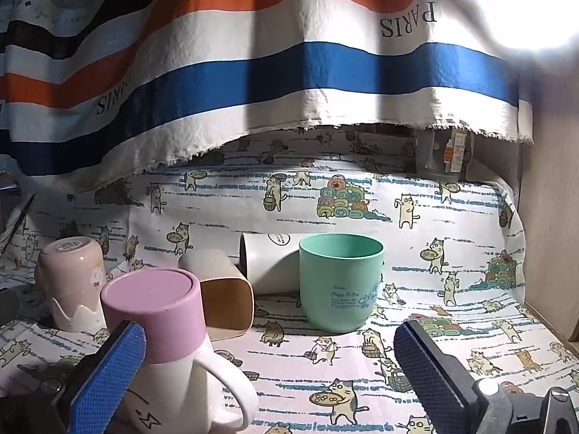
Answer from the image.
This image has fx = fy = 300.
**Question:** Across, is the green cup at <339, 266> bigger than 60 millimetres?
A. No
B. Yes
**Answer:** B

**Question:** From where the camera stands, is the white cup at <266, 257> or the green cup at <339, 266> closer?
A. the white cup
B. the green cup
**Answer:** B

